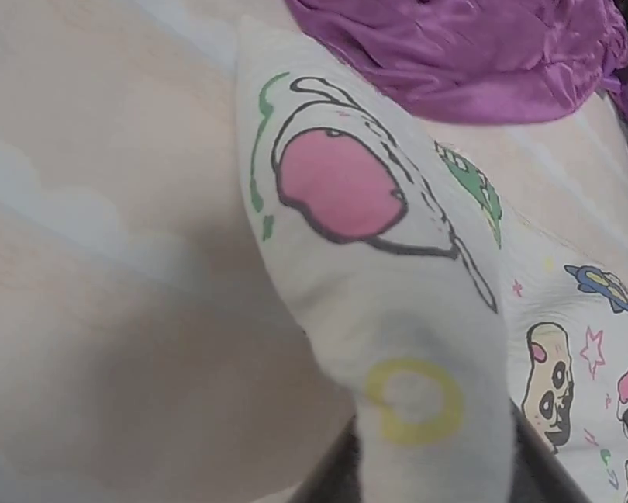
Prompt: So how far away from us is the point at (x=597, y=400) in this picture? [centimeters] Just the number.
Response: 14.4

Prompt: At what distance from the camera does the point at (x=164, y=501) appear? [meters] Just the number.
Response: 0.123

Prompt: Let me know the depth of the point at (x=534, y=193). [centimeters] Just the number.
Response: 23.5

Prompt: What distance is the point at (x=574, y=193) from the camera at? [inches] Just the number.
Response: 10.5

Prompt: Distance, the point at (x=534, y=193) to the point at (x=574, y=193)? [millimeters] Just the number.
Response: 66

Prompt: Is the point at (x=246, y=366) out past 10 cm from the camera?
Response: Yep.

